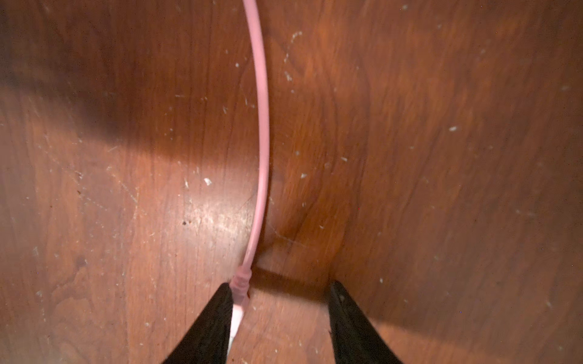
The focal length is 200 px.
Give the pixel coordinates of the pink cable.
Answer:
(263, 126)

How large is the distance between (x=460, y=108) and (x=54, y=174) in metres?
0.194

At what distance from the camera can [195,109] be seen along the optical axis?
3.51 inches

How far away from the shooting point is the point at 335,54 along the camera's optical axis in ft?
0.244

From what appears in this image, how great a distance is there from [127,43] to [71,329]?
0.182 m

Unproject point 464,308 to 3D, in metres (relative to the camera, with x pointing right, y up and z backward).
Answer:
(0.078, -0.052, -0.086)

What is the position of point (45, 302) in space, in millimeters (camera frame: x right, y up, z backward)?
(-163, -82, -142)

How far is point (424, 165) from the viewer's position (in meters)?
0.077

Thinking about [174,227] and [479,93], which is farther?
[174,227]

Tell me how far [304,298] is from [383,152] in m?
0.073

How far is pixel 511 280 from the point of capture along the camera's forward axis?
80mm

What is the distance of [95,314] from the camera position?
13.4 cm

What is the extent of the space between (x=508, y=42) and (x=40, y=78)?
19.4 cm

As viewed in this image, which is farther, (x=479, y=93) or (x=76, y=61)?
(x=76, y=61)

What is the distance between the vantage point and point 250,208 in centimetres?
9.5

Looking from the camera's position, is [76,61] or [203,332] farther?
[76,61]

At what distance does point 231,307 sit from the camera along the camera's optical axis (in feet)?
0.278

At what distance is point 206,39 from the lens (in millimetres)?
82
